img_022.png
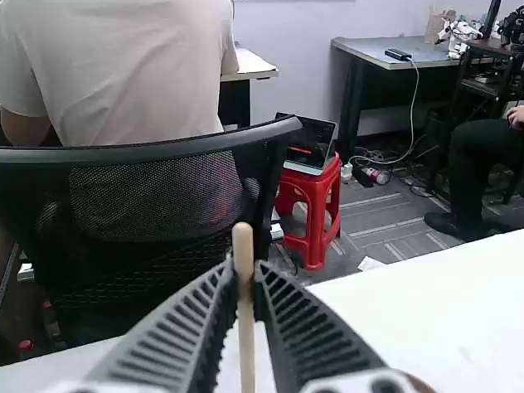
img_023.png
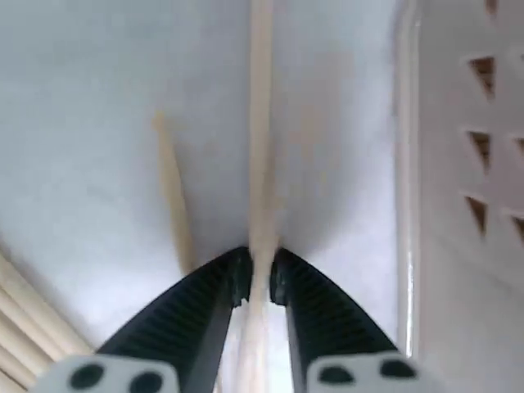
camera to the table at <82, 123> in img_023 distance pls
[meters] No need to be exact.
The depth is 0.1 m.
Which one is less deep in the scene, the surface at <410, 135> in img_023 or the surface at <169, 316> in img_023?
Going with the surface at <169, 316> in img_023.
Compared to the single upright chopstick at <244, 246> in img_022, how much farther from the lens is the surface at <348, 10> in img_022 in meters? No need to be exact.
by 1.9 m
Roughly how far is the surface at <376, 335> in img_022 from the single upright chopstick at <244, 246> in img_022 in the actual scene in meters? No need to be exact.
Around 0.4 m, point to point.
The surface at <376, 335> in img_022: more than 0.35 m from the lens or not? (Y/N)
Y
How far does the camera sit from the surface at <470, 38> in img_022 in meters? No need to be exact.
About 1.8 m.
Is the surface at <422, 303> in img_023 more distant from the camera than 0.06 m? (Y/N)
Y
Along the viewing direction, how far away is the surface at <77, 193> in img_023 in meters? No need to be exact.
Around 0.1 m.
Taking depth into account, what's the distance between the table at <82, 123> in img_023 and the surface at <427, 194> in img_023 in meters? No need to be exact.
About 0.1 m apart.
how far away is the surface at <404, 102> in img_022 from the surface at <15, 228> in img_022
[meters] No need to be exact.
Around 2.1 m, point to point.
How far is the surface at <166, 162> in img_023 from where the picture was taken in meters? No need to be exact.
I'd estimate 0.1 m.
